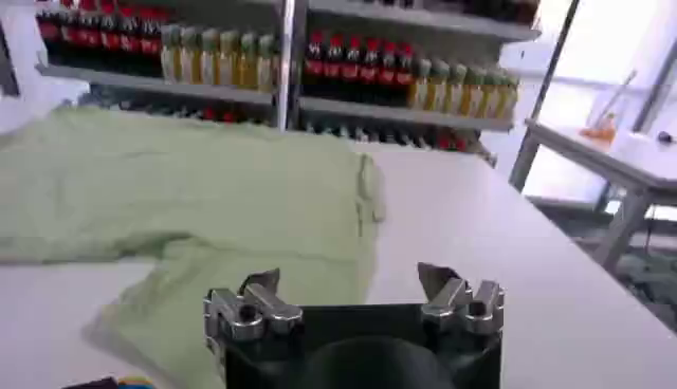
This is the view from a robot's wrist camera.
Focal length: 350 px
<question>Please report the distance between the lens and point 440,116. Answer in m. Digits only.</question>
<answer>1.407</answer>
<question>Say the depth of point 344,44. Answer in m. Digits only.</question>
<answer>1.342</answer>
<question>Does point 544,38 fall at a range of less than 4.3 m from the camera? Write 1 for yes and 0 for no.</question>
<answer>1</answer>
